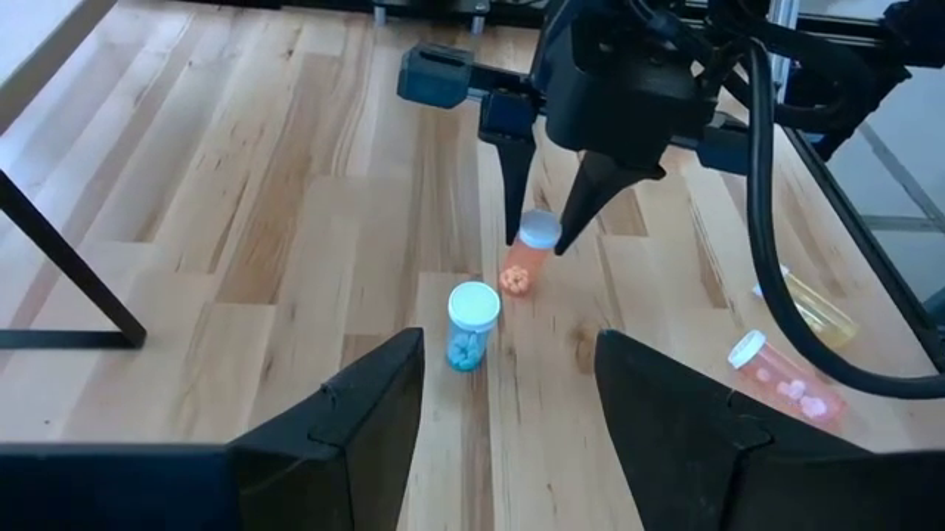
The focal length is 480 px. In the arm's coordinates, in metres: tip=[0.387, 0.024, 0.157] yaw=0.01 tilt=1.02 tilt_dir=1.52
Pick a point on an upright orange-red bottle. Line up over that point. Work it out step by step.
Upright orange-red bottle: at (526, 264)
Where the gripper would land: (464, 511)
Gap right in the picture ~ 0.032 m
Gap up in the picture ~ 0.134 m
Picture right, in the arm's axes = (cos(yaw), sin(yaw)) = (cos(0.01), sin(0.01)) = (1.000, 0.010)
Picture up, in the arm's axes = (-sin(yaw), cos(yaw)) = (-0.010, 1.000)
Move = gap right * picture right + gap up * picture up = 0.032 * (1.000, 0.010) + 0.134 * (-0.010, 1.000) = (0.031, 0.134) m
New position = tip + move = (0.387, 0.024) + (0.031, 0.134) = (0.418, 0.158) m
Length of the move = sqrt(0.031**2 + 0.134**2) = 0.138 m
Lined up to begin with (within 0.02 m)? 0.138 >= 0.02, so no
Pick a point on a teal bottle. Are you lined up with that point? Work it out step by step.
Teal bottle: at (471, 325)
Where the gripper would land: (464, 511)
Gap right in the picture ~ -0.003 m
Gap up in the picture ~ 0.072 m
Picture right, in the arm's axes = (cos(yaw), sin(yaw)) = (cos(0.01), sin(0.01)) = (1.000, 0.010)
Picture up, in the arm's axes = (-sin(yaw), cos(yaw)) = (-0.010, 1.000)
Move = gap right * picture right + gap up * picture up = -0.003 * (1.000, 0.010) + 0.072 * (-0.010, 1.000) = (-0.004, 0.072) m
New position = tip + move = (0.387, 0.024) + (-0.004, 0.072) = (0.383, 0.096) m
Length of the move = sqrt((-0.004)**2 + 0.072**2) = 0.072 m
Lined up (within 0.02 m)? 0.072 >= 0.02, so no
